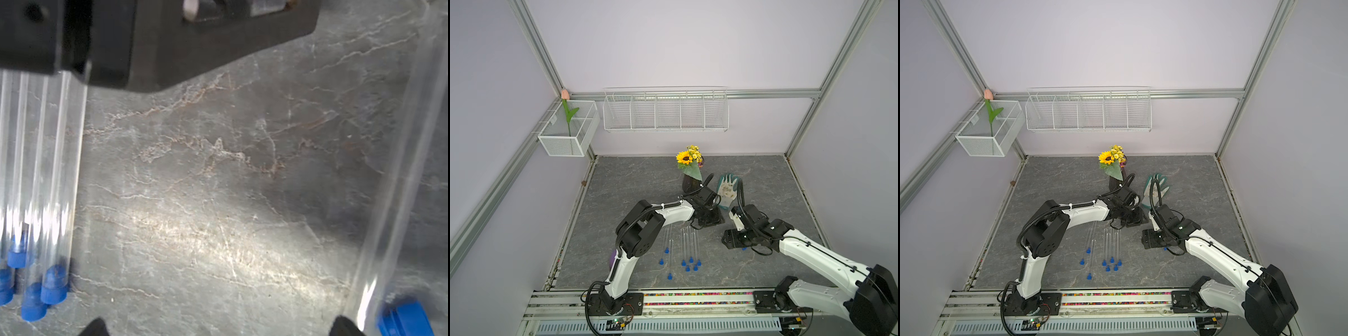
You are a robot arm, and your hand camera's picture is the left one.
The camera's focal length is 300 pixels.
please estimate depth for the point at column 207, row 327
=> 18.0 centimetres
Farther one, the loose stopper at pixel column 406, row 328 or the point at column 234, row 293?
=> the point at column 234, row 293
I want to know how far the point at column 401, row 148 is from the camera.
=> 14.2 centimetres
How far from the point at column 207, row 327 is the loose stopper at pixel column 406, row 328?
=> 10.3 centimetres
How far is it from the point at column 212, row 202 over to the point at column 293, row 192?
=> 4.4 centimetres
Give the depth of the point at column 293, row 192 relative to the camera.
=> 15.7 centimetres
